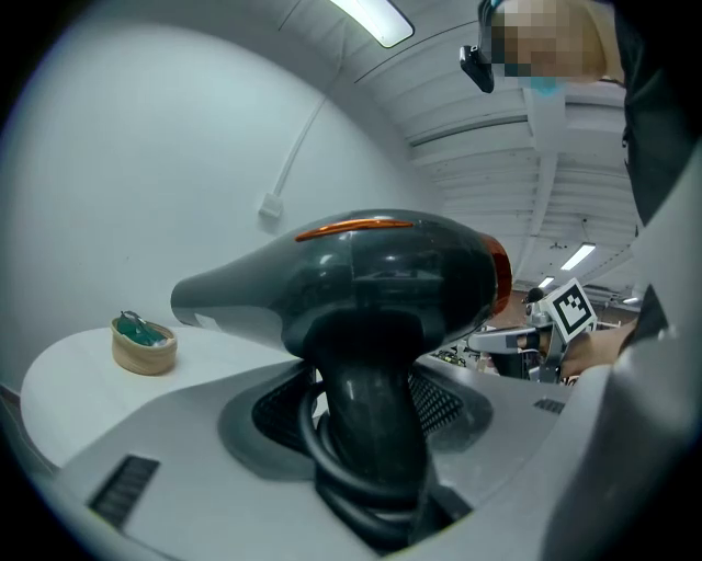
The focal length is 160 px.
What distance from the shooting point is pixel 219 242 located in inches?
22.00

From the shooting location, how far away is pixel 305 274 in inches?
2.82

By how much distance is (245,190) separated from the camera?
1.926ft

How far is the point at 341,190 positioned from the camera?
0.926m

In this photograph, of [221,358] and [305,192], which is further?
[305,192]

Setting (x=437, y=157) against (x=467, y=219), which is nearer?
(x=437, y=157)

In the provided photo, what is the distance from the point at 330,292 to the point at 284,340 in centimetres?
4.6

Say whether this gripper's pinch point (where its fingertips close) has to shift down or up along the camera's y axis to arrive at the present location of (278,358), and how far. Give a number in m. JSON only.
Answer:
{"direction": "down", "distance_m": 0.243}

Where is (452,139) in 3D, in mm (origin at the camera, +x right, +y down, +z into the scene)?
(912, -1278, 1106)

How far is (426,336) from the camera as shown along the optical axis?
0.083 m

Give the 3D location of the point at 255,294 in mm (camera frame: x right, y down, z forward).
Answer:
(-50, 8, 77)

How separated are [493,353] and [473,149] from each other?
1.692m

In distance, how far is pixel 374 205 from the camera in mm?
1132

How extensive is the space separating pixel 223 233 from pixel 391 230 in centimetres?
74.9

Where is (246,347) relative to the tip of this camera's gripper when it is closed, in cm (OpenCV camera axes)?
(-40.9, 20.7, 42.4)

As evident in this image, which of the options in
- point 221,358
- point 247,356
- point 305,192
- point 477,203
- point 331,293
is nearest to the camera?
point 331,293

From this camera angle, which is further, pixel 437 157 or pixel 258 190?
pixel 437 157

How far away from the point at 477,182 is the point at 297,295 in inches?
95.11

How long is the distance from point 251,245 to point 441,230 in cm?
76.2

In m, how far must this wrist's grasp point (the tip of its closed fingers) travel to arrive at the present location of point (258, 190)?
0.804

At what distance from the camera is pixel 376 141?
105.4 cm

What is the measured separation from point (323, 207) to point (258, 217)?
35.3 cm

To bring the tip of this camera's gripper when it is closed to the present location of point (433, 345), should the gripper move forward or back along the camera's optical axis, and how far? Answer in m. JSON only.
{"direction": "back", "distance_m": 0.022}

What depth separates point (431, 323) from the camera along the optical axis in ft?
0.262

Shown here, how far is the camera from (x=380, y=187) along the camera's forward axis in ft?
3.758

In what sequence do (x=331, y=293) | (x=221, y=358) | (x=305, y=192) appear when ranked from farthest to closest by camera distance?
(x=305, y=192) > (x=221, y=358) > (x=331, y=293)

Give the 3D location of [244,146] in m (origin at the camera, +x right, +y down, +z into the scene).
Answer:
(-0.478, -0.586, 0.532)
